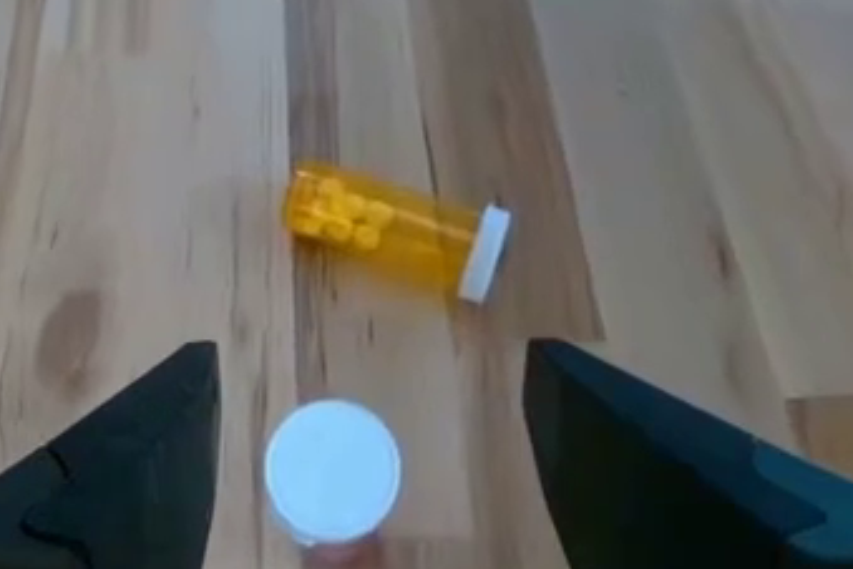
Vertically, in the tool's frame, how far is it from the tool tip's line to the white cap @ (x=333, y=467)? I need it in centimeters.
down 4.2
Check whether the end effector's approach axis comes within 2 cm of the yellow bottle. Return a boolean.
False
What forward distance along the gripper's pointing direction separates the fingertips from the white cap @ (x=333, y=467)? I need it in centimeters. Just the number.
3.5
Would the hand remain short of the yellow bottle following a 20 cm forward move along its axis? Return a boolean.
False
